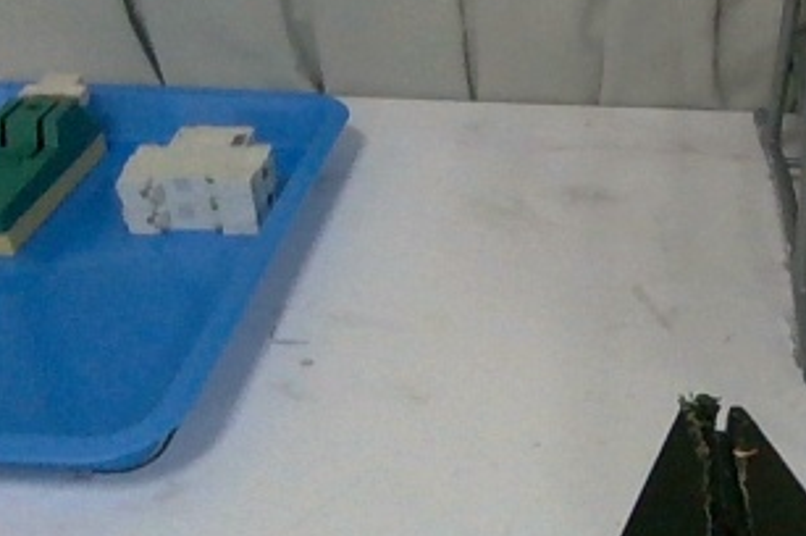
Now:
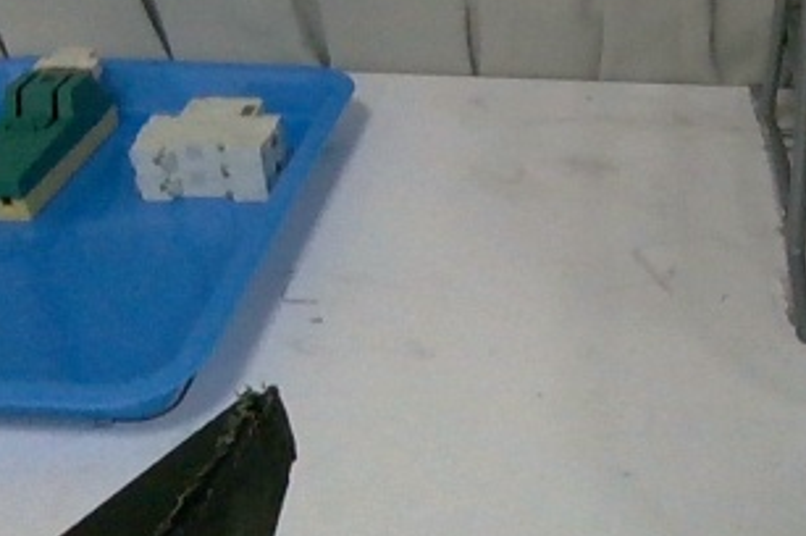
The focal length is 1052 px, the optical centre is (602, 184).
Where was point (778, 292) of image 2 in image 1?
[784, 333]
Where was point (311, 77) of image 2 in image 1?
[304, 103]
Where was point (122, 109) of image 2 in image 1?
[109, 137]
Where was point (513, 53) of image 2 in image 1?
[512, 78]
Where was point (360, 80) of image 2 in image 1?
[355, 106]
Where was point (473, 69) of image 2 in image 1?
[471, 94]
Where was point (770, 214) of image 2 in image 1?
[775, 248]
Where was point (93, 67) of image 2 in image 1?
[80, 93]
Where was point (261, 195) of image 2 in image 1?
[251, 229]
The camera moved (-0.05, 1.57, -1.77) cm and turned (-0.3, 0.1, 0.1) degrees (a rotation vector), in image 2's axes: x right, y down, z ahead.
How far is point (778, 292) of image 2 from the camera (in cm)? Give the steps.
Match in image 1: (784, 333)
Lens distortion: small
Without the rotation = (784, 333) rotated by (0.3, -0.1, -0.1) degrees = (782, 327)
Disparity in y = 327 - 292 = 35 px
Pixels from centre = 327 - 184 = 143 px
Depth = (focal length × move down - pixels from centre × move ahead) / disparity = (1052 × 1.57 - 143 × (-1.77)) / 35 = (1651.64 - (-253.11)) / 35 = 1904.75 / 35 = 54.4 cm
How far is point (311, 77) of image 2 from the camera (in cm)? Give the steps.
Match in image 1: (304, 103)
Lens distortion: small
Without the rotation = (304, 103) rotated by (0.3, -0.1, -0.1) degrees = (302, 98)
Disparity in y = 98 - 77 = 21 px
Pixels from centre = 98 - 184 = -86 px
Depth = (focal length × move down - pixels from centre × move ahead) / disparity = (1052 × 1.57 - (-86) × (-1.77)) / 21 = (1651.64 - 152.22) / 21 = 1499.42 / 21 = 71.4 cm
